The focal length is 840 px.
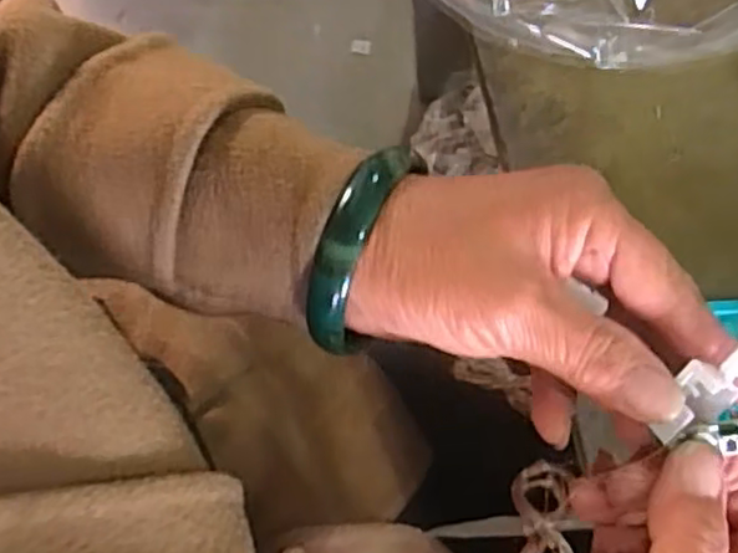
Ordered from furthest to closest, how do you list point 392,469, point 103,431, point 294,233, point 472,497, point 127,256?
point 472,497
point 392,469
point 127,256
point 294,233
point 103,431

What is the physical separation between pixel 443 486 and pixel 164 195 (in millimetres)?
419

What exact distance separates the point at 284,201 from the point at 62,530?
0.339 feet

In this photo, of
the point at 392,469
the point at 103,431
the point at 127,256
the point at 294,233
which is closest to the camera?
the point at 103,431

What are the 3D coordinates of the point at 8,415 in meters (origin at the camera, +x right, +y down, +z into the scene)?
(-0.086, 0.034, 0.216)

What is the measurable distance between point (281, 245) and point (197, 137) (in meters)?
0.043

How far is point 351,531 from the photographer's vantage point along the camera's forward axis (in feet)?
1.279

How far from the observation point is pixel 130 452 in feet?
0.760

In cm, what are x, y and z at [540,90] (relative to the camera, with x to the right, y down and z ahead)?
(8.4, -9.1, 39.9)

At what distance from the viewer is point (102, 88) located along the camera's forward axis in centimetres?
27.8

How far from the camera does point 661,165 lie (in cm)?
38.4

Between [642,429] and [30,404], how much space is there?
0.168m

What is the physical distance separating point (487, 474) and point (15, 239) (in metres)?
0.464

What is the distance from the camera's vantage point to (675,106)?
1.293 feet

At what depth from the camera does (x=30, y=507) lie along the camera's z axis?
213mm

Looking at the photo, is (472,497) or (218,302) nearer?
(218,302)

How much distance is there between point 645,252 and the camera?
241 mm

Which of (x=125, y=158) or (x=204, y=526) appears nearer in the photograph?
(x=204, y=526)

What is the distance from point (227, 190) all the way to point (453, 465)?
0.414 m

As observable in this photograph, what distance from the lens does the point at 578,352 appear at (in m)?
0.236

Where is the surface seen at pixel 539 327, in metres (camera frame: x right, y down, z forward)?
(0.049, 0.015, 0.235)

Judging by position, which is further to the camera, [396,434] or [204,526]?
[396,434]
